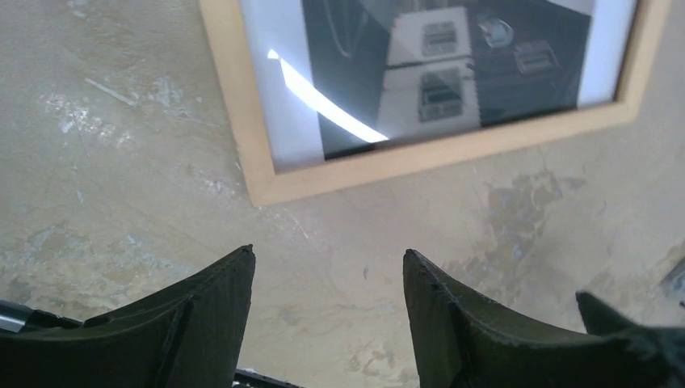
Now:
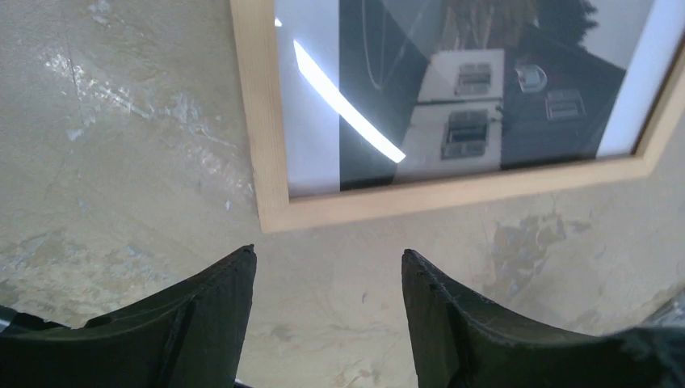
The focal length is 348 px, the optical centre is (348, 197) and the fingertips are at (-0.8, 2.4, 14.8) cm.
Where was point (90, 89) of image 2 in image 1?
[76, 81]
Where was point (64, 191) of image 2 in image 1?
[63, 184]
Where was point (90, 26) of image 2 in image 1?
[70, 21]
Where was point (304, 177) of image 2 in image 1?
[288, 150]
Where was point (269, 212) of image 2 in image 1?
[257, 186]
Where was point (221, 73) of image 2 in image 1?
[197, 56]
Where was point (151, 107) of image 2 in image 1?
[135, 94]
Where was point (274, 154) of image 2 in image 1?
[256, 131]
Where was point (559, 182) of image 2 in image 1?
[543, 135]
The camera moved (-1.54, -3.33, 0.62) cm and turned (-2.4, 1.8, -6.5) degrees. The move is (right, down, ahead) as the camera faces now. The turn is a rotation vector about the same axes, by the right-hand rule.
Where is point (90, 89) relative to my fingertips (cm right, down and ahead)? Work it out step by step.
Match in image 1: (76, 81)
Lens distortion: small
Without the rotation = (76, 81) rotated by (2.4, -1.8, 6.5) degrees = (70, 29)
Parallax in y = 29 - 89 = -60 px
Pixels from centre = 29 - 197 = -168 px
Depth = (focal length * move down - pixels from centre * move ahead) / parallax = (348 * (-3.33) - (-168) * 0.62) / (-60) = (-1158.84 - (-104.16)) / (-60) = -1054.68 / (-60) = 17.6 cm
Right of the camera: about -13.2 cm
Down from the camera: about -5.6 cm
Offset = (right, down, depth) - fingertips = (-13.2, -5.6, 17.6) - (-0.8, 2.4, 14.8) = (-12.4, -8.0, 2.8) cm
Is that point where the fingertips would close? no
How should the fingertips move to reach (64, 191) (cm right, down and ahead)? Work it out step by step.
Match in image 1: (63, 184)
Lens distortion: small
Without the rotation = (63, 184) rotated by (2.4, -1.8, 6.5) degrees = (47, 135)
Parallax in y = 135 - 191 = -56 px
Pixels from centre = 135 - 197 = -62 px
Depth = (focal length * move down - pixels from centre * move ahead) / parallax = (348 * (-3.33) - (-62) * 0.62) / (-56) = (-1158.84 - (-38.44)) / (-56) = -1120.4 / (-56) = 20.0 cm
Right of the camera: about -16.6 cm
Down from the camera: about -0.3 cm
Offset = (right, down, depth) - fingertips = (-16.6, -0.3, 20.0) - (-0.8, 2.4, 14.8) = (-15.8, -2.7, 5.2) cm
Is that point where the fingertips would close? no
